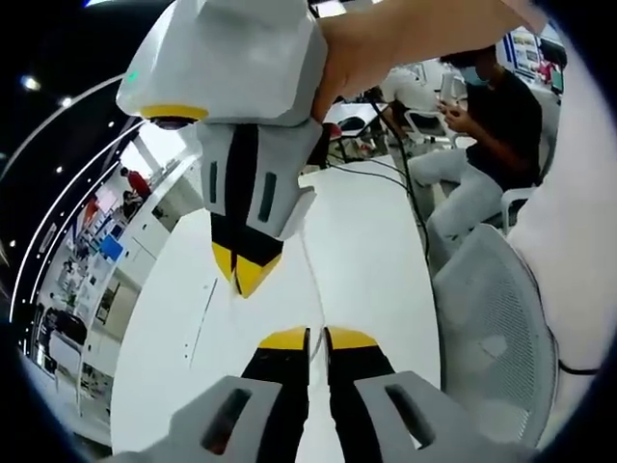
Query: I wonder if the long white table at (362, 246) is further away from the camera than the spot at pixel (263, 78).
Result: Yes.
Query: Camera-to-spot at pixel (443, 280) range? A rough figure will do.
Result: Roughly 31 cm.
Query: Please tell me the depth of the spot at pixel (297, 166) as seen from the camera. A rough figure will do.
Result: Roughly 9 cm.
